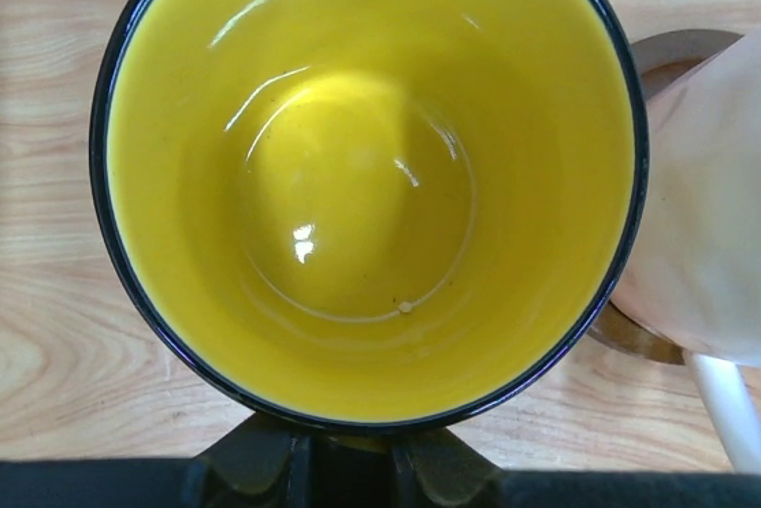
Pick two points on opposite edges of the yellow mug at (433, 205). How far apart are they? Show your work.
Real span ~ 8.8 cm
Opposite edges: (96, 205), (641, 205)
Span in pixels = 641 - 96 = 545 px
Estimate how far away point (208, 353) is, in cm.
9.1
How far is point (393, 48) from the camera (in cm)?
11.4
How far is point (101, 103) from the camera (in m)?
0.083
